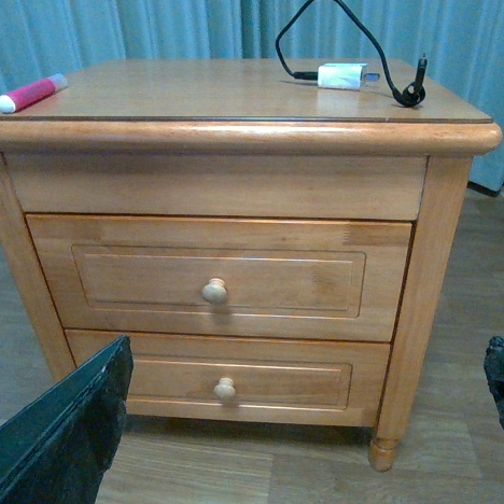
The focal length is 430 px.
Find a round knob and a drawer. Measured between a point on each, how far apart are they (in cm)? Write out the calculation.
Round knob: pixel (213, 291), depth: about 42.2 cm
Drawer: pixel (299, 278), depth: about 42.9 cm
Gap across the image: about 8.6 cm
Depth gap = 42.9 - 42.2 = 0.7 cm
Distance = sqrt(gap across the image^2 + depth gap^2) = sqrt(8.6^2 + 0.7^2) = 8.6 cm
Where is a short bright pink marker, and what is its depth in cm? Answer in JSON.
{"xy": [26, 95], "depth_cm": 39.6}
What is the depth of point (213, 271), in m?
0.433
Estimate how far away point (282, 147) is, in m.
0.351
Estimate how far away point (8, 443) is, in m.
0.068
